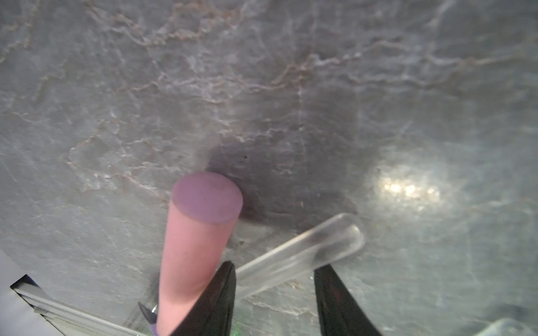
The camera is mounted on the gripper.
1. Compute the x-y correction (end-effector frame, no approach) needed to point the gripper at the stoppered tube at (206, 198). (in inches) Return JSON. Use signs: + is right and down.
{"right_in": -0.9, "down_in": -1.9}
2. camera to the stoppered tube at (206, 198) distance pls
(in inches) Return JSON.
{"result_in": 2.7}
